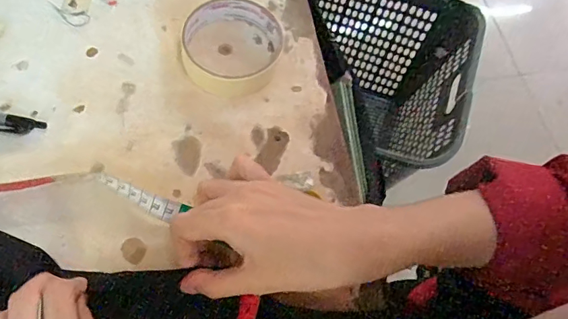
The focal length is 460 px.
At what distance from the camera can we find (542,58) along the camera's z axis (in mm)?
1426

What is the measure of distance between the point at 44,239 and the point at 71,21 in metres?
0.195

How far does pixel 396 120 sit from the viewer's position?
124.3 cm

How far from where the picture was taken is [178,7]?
40.5 cm

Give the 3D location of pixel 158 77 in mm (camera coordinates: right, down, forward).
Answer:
(-104, -68, 373)

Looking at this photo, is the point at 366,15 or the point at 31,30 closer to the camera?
the point at 31,30

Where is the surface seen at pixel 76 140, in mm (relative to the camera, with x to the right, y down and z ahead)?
(-160, -15, 338)

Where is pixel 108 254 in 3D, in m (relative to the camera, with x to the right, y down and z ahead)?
(-0.124, 0.066, 0.309)

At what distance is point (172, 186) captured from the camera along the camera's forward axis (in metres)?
0.338

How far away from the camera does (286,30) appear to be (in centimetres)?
41.4

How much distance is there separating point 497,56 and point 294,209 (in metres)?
1.242

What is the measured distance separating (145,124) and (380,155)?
0.576 metres

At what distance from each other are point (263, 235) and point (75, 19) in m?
0.266

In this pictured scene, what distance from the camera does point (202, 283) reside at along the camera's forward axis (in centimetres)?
28.8

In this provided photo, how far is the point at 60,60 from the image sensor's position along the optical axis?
36.7cm

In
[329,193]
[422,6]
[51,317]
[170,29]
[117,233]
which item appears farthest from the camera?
[422,6]

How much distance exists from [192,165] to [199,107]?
49 millimetres

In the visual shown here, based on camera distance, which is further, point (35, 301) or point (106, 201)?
point (106, 201)

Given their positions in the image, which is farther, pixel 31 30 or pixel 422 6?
pixel 422 6

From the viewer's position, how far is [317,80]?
397 millimetres

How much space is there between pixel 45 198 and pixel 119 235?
0.061 metres

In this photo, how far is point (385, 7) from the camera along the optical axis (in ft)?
3.555

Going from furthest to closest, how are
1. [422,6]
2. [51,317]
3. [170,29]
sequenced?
[422,6]
[170,29]
[51,317]
